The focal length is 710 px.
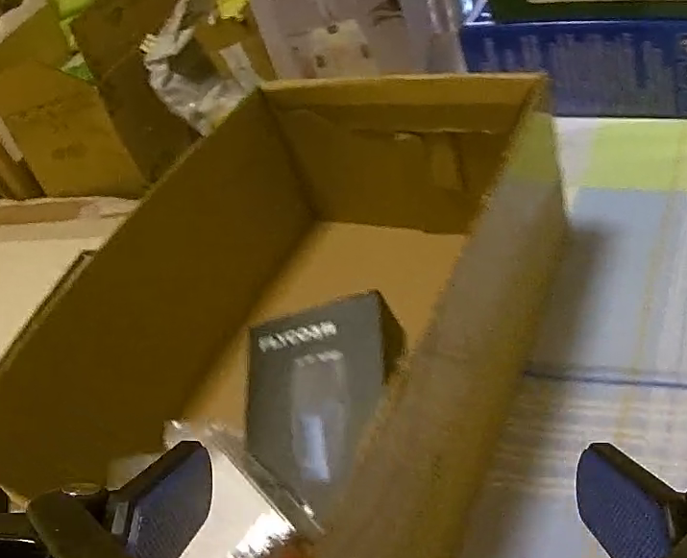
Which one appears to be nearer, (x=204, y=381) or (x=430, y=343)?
(x=430, y=343)

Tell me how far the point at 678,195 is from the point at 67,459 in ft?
1.448

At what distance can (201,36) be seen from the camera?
3.989 ft

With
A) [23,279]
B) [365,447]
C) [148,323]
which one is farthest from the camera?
[23,279]

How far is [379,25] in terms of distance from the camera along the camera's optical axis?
2.021 ft

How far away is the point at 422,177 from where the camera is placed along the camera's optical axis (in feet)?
1.614

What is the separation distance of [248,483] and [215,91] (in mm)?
1031

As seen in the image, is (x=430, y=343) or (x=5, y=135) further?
(x=5, y=135)

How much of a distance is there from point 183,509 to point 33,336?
0.928 feet

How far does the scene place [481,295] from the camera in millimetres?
326

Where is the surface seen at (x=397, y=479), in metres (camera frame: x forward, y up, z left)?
(0.267, -0.076, -0.020)

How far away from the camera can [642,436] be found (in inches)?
13.94

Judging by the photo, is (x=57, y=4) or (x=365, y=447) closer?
(x=365, y=447)

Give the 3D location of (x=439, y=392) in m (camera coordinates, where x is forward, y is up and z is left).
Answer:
(0.292, -0.047, -0.039)

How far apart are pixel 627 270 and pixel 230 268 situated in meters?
0.269

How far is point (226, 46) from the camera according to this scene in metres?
1.204

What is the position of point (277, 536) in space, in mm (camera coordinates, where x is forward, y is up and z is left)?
(296, -111, 30)

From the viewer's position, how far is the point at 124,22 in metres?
1.258

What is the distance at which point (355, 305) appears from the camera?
14.99 inches

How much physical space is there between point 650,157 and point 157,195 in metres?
0.363

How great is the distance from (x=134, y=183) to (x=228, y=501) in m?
1.099

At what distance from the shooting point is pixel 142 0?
1316mm

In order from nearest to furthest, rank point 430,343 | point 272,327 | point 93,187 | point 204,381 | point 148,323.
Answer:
point 430,343 < point 272,327 < point 148,323 < point 204,381 < point 93,187
